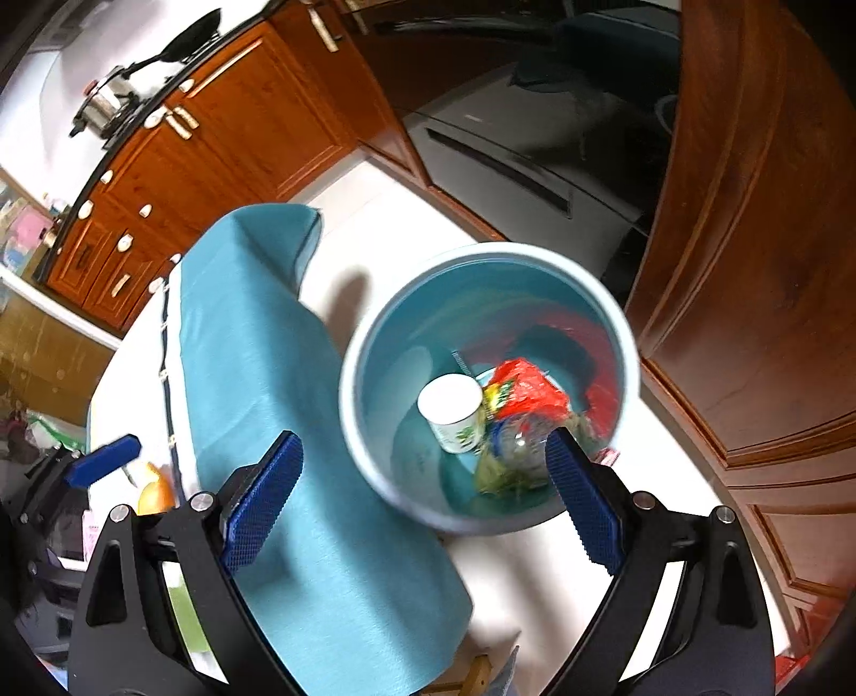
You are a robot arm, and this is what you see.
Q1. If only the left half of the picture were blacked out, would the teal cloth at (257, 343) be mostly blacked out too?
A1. yes

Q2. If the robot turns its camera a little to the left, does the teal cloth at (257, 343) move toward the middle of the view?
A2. yes

